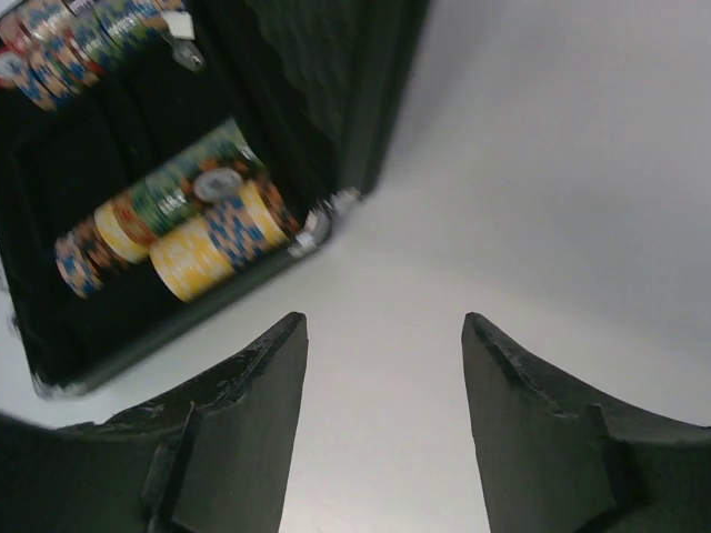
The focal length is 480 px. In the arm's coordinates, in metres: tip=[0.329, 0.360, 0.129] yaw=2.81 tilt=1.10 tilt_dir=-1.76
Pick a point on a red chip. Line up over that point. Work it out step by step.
Red chip: at (3, 63)
Where the gripper would land: (447, 336)
Offset right in the picture ≈ -0.325 m
Offset up in the picture ≈ 0.206 m
Picture right, in the arm's axes = (cos(yaw), sin(yaw)) = (cos(2.81), sin(2.81)) = (-0.946, 0.326)
Picture up, in the arm's axes = (-sin(yaw), cos(yaw)) = (-0.326, -0.946)
Move = offset right × picture right + offset up × picture up = -0.325 × (-0.946, 0.326) + 0.206 × (-0.326, -0.946) = (0.240, -0.301) m
Goal = tip + move = (0.329, 0.360) + (0.240, -0.301) = (0.569, 0.059) m
Length of the move = √(0.240² + (-0.301)²) = 0.385 m
Already lined up (within 0.02 m)? 0.385 ≥ 0.02, so no
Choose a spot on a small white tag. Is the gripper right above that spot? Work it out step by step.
Small white tag: at (178, 21)
Where the gripper would land: (447, 336)
Offset right in the picture ≈ -0.173 m
Offset up in the picture ≈ 0.212 m
Picture right, in the arm's axes = (cos(yaw), sin(yaw)) = (cos(2.81), sin(2.81)) = (-0.946, 0.326)
Picture up, in the arm's axes = (-sin(yaw), cos(yaw)) = (-0.326, -0.946)
Move = offset right × picture right + offset up × picture up = -0.173 × (-0.946, 0.326) + 0.212 × (-0.326, -0.946) = (0.095, -0.257) m
Goal = tip + move = (0.329, 0.360) + (0.095, -0.257) = (0.424, 0.103) m
Length of the move = √(0.095² + (-0.257)²) = 0.274 m
Lined up (within 0.02 m)? 0.274 ≥ 0.02, so no
